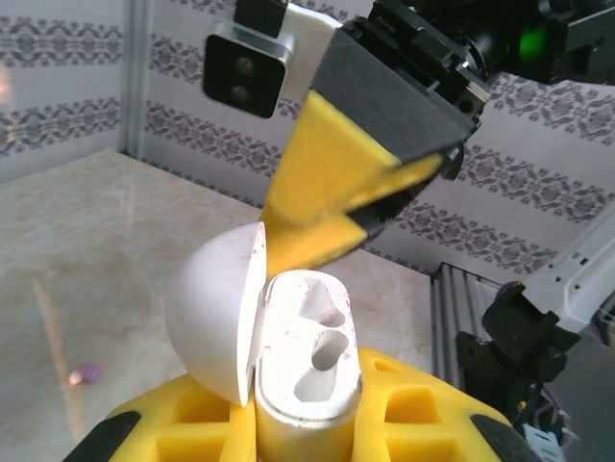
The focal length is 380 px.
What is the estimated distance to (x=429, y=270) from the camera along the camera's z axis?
78.5cm

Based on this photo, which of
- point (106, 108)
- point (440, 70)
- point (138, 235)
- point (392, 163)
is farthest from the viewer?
point (106, 108)

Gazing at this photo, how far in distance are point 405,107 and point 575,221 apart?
711 millimetres

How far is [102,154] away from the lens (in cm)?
76.9

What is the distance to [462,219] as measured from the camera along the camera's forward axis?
723 mm

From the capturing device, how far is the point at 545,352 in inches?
15.59

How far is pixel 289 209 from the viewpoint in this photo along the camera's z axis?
12.0cm

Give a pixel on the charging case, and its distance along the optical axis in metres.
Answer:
[307, 380], 0.069 metres

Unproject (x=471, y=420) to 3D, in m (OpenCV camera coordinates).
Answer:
(0.028, 0.030, 0.060)

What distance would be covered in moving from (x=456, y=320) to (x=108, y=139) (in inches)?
30.35

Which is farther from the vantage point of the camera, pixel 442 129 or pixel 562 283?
pixel 562 283

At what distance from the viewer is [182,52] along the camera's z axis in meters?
0.75

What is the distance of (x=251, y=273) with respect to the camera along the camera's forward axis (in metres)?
0.07

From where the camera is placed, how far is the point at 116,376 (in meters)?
0.37

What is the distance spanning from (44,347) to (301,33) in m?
0.39

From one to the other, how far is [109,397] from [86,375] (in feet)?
0.10

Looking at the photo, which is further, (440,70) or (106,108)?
(106,108)

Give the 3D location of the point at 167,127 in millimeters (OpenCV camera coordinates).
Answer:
(-292, -233, 824)
